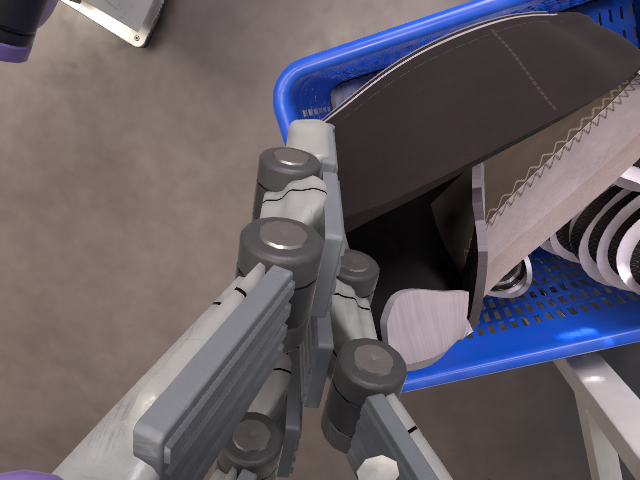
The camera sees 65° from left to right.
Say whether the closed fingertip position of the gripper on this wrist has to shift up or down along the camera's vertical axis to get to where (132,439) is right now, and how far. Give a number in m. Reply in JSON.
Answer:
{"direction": "down", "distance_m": 0.017}

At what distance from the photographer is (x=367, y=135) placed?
0.17 metres

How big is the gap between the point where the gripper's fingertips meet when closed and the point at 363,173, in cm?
3.1

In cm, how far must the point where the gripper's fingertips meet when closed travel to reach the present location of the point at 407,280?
4.5

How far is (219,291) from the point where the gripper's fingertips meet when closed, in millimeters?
803

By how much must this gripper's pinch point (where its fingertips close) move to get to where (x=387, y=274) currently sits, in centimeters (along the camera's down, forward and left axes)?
(0.7, 2.7, -2.8)

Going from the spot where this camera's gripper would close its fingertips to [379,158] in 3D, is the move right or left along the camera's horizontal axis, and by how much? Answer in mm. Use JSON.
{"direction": "right", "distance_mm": 23}

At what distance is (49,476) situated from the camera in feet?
0.15

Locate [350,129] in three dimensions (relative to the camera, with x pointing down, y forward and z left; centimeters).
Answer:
(-3.9, 17.7, -1.1)

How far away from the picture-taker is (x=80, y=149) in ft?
2.87

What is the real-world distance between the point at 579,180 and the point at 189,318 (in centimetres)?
77.5

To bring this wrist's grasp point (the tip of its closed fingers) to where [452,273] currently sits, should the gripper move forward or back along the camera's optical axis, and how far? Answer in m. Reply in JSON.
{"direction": "forward", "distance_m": 0.097}

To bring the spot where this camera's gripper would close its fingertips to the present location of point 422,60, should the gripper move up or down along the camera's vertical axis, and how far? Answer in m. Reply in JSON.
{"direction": "up", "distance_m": 0.074}

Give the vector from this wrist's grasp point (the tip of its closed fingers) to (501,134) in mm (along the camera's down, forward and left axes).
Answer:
(-40, 12, -64)

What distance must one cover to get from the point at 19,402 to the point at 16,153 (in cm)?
51.6

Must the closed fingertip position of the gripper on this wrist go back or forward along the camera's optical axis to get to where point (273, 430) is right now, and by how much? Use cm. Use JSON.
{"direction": "back", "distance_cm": 3.6}

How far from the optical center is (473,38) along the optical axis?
204 millimetres

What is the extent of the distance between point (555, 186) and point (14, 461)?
4.012ft

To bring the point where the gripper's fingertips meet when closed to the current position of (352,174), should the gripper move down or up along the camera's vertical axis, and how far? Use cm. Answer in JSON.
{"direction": "up", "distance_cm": 2.5}

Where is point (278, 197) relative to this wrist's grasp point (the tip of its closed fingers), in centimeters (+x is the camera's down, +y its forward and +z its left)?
(-1.4, -4.2, 0.5)
